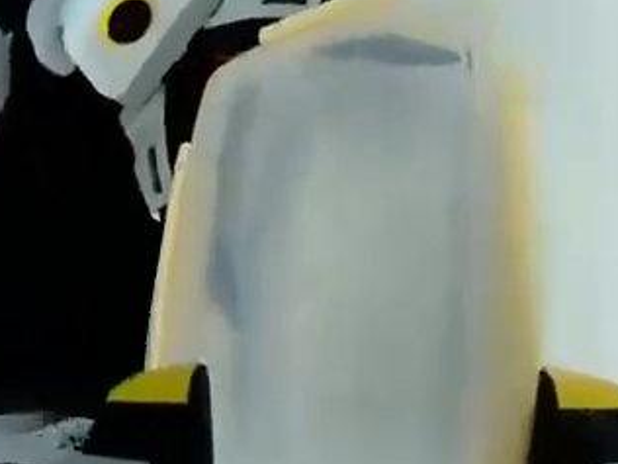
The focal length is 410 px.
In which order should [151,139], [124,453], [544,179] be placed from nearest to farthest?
1. [124,453]
2. [544,179]
3. [151,139]

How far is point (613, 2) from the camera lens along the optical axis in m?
0.142

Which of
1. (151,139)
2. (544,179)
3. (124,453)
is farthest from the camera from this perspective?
(151,139)

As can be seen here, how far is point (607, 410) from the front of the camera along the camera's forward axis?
7.6 cm

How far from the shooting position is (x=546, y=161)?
0.155 metres

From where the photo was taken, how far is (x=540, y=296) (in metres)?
0.146

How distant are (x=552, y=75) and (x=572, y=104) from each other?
0.019m

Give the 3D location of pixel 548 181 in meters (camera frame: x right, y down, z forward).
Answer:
(0.101, -0.020, 0.153)

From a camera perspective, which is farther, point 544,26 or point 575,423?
point 544,26

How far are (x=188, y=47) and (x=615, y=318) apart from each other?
23.4cm

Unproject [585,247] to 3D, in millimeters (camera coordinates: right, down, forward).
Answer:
(110, 9, 138)

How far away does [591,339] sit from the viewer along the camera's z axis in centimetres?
12.9

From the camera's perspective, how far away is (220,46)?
20.4cm

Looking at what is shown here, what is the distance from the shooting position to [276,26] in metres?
0.162

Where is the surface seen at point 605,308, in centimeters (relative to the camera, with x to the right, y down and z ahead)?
(11.3, 3.3, 12.8)

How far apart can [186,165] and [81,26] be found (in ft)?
0.266

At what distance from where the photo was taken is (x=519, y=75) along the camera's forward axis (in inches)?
6.69

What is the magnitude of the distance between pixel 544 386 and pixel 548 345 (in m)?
0.052

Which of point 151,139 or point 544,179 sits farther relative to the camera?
point 151,139

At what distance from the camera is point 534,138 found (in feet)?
0.525

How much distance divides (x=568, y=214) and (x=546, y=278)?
29 millimetres

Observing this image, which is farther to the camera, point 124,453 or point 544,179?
point 544,179
